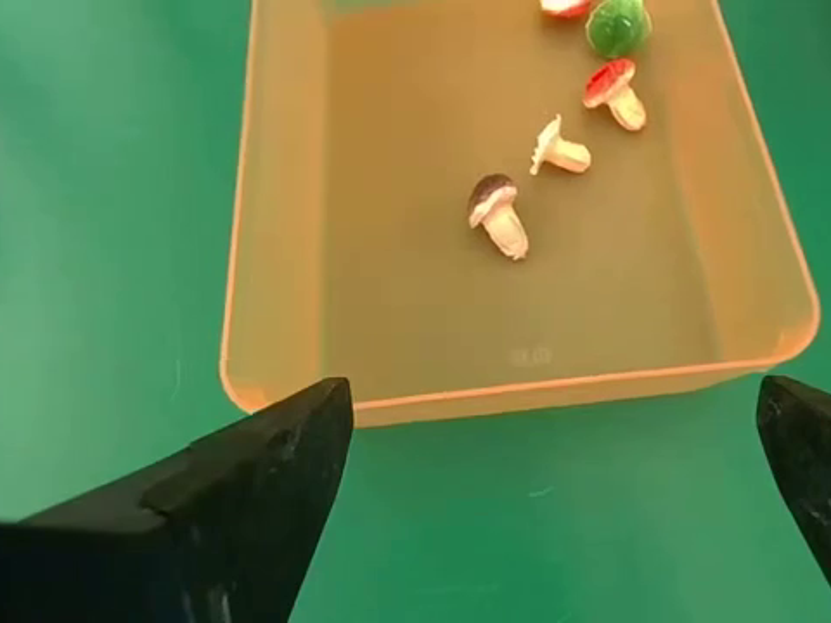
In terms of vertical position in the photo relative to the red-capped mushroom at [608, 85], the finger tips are further down.
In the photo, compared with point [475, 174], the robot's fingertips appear lower.
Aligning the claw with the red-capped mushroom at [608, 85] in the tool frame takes 0.04 metres right and 0.06 metres up.
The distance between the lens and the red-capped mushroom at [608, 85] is 0.27 metres.
